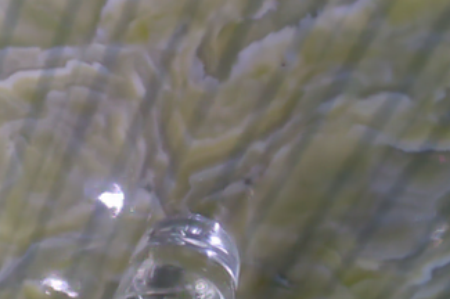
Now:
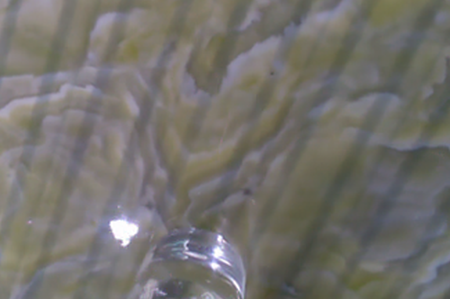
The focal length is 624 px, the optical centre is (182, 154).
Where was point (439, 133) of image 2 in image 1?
[447, 137]
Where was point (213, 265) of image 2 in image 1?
[210, 252]
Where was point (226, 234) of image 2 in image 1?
[224, 222]
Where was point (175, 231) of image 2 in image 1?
[173, 216]
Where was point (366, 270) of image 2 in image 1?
[361, 267]
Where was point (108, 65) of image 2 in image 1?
[117, 44]
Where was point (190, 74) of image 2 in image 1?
[200, 58]
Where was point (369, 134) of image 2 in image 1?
[376, 133]
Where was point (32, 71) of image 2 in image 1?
[39, 44]
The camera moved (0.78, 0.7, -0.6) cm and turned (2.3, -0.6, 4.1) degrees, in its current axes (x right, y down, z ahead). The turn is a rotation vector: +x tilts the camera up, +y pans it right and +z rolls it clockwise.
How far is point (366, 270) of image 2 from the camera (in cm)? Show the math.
In image 1: (361, 267)
Lens distortion: small
Corrected for the turn = (361, 267) rotated by (-2.3, 0.6, -4.1) degrees = (378, 280)
Parallax in x = 378 - 366 = 12 px
Pixels from centre = 378 - 182 = 196 px
Depth = (focal length * move right - pixels from centre * move ahead) / parallax = (624 * 0.78 - 196 * (-0.6)) / 12 = (486.72 - (-117.6)) / 12 = 604.32 / 12 = 50.4 cm
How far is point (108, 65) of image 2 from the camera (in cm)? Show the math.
In image 1: (117, 44)
Lens distortion: small
Corrected for the turn = (117, 44) rotated by (-2.3, 0.6, -4.1) degrees = (117, 74)
Parallax in x = 117 - 108 = 9 px, too small to triangulate
Depth by eye: about 47.0 cm
